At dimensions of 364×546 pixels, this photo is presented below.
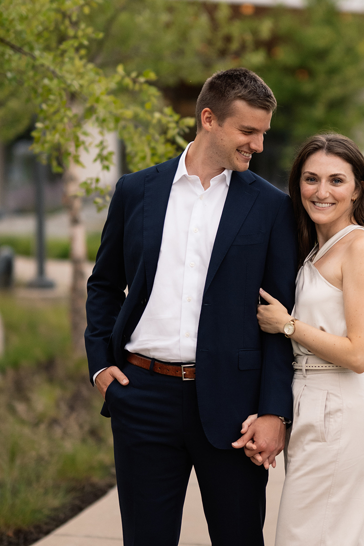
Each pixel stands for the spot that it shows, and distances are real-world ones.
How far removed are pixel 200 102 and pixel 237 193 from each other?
0.33m

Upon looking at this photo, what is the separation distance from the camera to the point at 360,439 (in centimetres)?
303

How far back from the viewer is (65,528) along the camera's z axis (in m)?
5.47

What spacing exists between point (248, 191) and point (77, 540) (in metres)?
2.80

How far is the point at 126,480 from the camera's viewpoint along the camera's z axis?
327cm

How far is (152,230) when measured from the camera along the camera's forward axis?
3.22 metres

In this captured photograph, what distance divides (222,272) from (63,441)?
13.0ft

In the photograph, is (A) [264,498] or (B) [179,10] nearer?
(A) [264,498]

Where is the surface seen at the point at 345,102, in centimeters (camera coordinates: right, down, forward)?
(426, -444, 2454)

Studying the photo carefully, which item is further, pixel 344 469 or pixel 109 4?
pixel 109 4

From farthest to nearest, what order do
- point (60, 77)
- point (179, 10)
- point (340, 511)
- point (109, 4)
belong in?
point (179, 10)
point (109, 4)
point (60, 77)
point (340, 511)

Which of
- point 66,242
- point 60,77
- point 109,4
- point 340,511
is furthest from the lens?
point 66,242

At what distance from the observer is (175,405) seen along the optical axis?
3.15 metres

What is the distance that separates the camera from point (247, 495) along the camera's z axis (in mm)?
3173

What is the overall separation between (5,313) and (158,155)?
6.75 meters

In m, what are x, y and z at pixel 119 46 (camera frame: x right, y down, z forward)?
(-0.69, -2.51, 10.50)

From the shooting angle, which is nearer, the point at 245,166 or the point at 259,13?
the point at 245,166

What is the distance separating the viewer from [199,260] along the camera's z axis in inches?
125

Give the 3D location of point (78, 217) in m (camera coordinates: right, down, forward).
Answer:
(-1.02, -0.55, 9.44)

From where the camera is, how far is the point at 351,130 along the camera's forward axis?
24763 millimetres

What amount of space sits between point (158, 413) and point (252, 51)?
11617 mm

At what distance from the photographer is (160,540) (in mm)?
3265

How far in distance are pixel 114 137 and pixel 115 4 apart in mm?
16001
